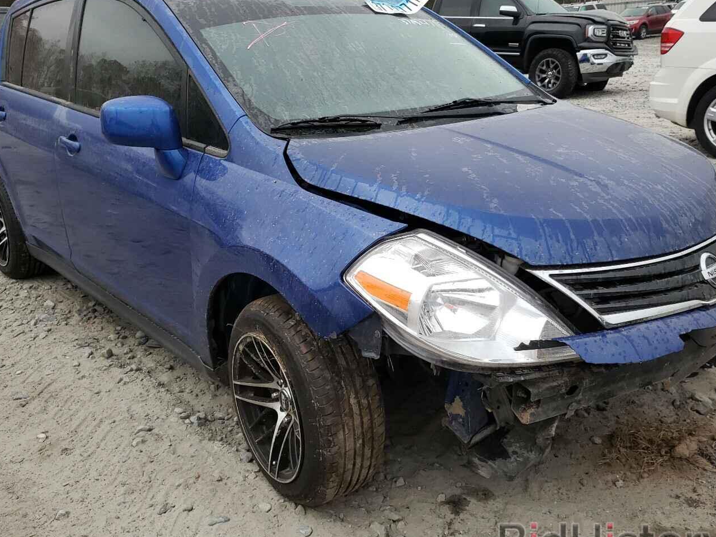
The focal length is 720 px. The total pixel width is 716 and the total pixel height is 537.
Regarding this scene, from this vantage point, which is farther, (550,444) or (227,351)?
(227,351)

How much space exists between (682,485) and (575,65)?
10.6 meters

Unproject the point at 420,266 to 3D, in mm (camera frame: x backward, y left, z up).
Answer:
(-2023, -177, 6)

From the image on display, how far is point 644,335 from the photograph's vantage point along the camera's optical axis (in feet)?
6.64

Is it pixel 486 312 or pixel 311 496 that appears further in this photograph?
pixel 311 496

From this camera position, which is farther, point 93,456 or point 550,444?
point 93,456

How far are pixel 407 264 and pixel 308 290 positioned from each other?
32cm

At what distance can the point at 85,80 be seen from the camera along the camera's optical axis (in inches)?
133

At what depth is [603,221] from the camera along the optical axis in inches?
82.3

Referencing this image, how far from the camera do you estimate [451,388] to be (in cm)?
219

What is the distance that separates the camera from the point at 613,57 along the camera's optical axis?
11.8m

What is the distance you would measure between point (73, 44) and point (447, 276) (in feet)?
8.06

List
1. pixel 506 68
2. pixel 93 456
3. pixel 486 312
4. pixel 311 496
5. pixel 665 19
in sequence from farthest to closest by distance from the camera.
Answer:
pixel 665 19 → pixel 506 68 → pixel 93 456 → pixel 311 496 → pixel 486 312

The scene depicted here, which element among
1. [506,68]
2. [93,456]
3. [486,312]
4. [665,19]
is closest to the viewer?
[486,312]

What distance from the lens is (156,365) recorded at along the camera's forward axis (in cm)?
363

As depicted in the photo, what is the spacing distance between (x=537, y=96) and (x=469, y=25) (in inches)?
426

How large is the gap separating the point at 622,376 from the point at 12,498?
222 cm

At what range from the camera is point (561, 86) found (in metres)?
12.3

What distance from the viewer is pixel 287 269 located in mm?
2202

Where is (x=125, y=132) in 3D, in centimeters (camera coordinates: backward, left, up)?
(-253, 81, 48)

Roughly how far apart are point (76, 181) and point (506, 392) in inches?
91.1

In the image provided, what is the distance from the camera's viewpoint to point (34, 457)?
297 cm

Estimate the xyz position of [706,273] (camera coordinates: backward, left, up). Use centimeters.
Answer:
(-220, -108, -2)
